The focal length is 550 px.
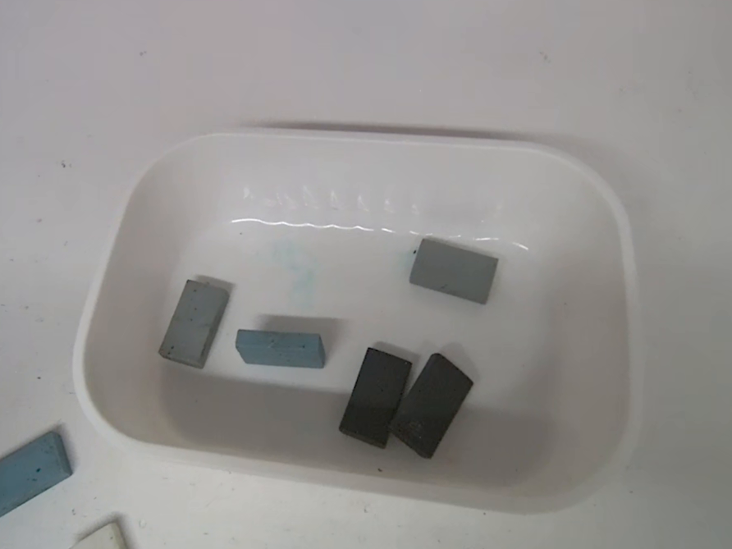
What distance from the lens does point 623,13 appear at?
0.419 metres

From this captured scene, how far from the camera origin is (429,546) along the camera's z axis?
262 millimetres

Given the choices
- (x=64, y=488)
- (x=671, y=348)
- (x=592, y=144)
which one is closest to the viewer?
(x=64, y=488)

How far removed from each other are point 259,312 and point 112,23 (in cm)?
27.4

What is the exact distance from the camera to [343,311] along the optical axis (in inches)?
12.45

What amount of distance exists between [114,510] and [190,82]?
0.280 m

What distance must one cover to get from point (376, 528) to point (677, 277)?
0.211 m

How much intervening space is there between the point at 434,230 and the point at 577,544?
0.566ft

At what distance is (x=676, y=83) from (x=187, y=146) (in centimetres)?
31.3

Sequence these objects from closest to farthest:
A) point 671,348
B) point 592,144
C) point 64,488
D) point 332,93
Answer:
point 64,488 < point 671,348 < point 592,144 < point 332,93

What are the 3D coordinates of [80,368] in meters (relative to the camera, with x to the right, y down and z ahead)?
(-0.129, 0.039, 0.236)

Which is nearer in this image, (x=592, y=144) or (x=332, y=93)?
(x=592, y=144)

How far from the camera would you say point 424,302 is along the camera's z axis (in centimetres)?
31.9

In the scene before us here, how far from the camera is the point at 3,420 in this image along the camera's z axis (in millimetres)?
294

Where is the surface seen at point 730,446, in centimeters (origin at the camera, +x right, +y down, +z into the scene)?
(17.8, 8.1, 28.2)

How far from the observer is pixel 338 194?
12.87 inches

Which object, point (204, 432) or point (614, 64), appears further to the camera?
point (614, 64)

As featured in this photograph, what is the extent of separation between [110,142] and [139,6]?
0.126 metres

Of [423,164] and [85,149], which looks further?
[85,149]

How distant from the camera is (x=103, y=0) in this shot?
1.475 ft

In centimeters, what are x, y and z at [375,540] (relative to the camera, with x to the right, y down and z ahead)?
(0.4, 12.3, 26.4)

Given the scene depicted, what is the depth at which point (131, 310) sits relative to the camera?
0.280m

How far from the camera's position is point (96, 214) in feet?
1.172
